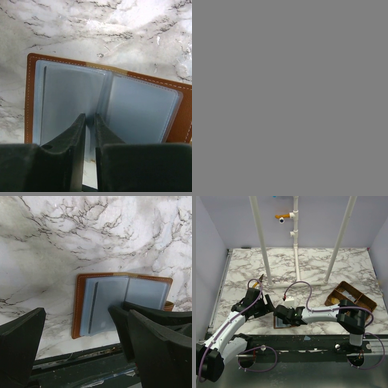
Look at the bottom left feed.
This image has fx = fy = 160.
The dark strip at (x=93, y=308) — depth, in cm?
~22.9 centimeters.

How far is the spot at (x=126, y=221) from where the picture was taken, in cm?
~20.9 centimeters.

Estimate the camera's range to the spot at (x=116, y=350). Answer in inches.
~12.9 inches.

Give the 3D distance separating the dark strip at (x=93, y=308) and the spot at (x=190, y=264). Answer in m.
~0.226 meters.

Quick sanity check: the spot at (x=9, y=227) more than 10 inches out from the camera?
No.

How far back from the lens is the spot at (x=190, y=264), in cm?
~31.5 centimeters.

